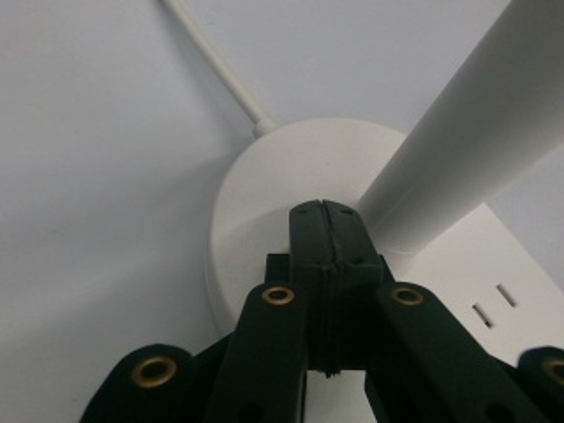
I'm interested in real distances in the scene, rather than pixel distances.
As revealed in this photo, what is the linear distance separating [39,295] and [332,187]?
0.320 feet

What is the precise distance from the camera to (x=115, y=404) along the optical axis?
0.166 feet

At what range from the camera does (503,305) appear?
0.386 ft

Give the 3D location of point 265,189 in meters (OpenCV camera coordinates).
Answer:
(-0.005, -0.007, 0.119)

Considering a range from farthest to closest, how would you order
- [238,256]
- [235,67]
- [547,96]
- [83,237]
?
[235,67], [83,237], [238,256], [547,96]

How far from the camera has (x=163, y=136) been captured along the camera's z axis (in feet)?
0.51

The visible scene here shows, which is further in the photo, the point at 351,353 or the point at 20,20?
the point at 20,20

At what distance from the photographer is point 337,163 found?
0.424 feet

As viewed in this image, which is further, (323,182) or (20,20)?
(20,20)

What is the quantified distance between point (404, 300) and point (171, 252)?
0.09 m

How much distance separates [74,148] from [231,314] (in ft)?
0.31

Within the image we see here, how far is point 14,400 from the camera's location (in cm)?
10.5

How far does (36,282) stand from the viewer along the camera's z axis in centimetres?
12.0

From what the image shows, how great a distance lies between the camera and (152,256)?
0.432 feet

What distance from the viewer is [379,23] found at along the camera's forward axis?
227 millimetres

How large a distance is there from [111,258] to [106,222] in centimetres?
1.3

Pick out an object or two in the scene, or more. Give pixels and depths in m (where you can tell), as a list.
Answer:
- tube (513, 97): 0.059 m
- white cord (215, 66)

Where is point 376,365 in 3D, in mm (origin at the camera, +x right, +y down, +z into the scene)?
(18, 29, 71)
